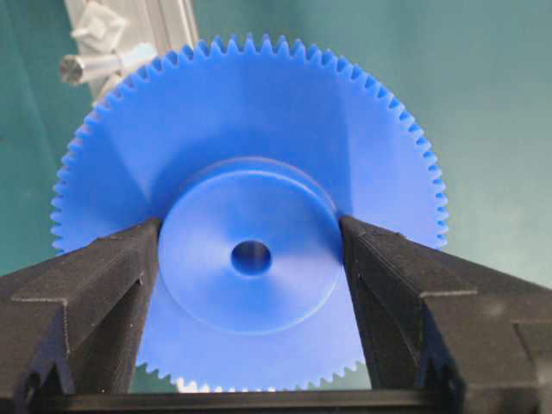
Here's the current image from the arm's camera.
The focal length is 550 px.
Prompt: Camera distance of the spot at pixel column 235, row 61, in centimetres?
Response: 15.3 centimetres.

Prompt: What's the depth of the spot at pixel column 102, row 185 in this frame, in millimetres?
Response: Depth: 166 millimetres.

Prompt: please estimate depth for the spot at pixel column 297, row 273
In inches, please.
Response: 6.4 inches or so.

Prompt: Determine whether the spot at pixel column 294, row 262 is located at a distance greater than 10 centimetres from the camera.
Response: Yes

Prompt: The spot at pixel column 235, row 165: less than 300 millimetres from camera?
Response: Yes

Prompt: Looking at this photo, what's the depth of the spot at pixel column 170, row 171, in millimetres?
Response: That's 164 millimetres.

